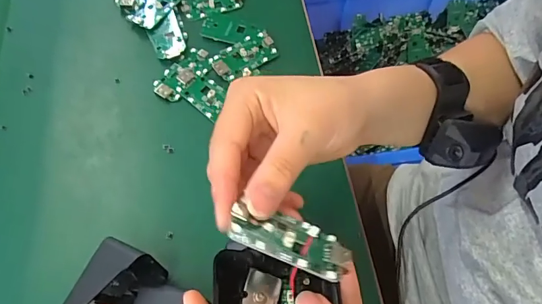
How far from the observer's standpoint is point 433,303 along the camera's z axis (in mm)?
356

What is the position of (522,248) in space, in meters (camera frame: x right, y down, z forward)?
(0.179, 0.069, 0.298)

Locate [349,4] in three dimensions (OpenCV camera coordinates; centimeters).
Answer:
(15.7, -29.6, 84.0)

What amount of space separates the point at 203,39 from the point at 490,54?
256 mm

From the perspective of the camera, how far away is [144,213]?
326 mm

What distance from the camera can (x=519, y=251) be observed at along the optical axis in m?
0.300

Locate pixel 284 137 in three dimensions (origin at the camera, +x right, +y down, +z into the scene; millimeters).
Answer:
(7, -8, 221)

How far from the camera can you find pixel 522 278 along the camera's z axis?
11.60 inches

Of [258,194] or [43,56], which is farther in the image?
[43,56]

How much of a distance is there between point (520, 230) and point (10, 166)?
1.317 feet

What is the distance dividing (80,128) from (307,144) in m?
0.232

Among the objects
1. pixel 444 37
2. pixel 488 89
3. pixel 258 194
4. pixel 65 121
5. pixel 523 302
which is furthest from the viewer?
pixel 444 37

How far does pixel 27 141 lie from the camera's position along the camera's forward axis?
354mm

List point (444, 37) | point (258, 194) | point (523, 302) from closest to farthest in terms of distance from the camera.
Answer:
point (258, 194)
point (523, 302)
point (444, 37)

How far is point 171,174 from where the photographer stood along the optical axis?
33.7 centimetres

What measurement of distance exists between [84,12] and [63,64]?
0.065 m

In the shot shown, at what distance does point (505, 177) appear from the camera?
1.116 ft

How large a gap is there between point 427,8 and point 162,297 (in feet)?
2.681

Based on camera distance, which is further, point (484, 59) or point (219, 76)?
point (219, 76)

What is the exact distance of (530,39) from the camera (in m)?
0.307

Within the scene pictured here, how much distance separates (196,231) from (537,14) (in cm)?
29.0

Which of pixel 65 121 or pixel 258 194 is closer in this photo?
pixel 258 194

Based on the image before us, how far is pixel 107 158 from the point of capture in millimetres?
346
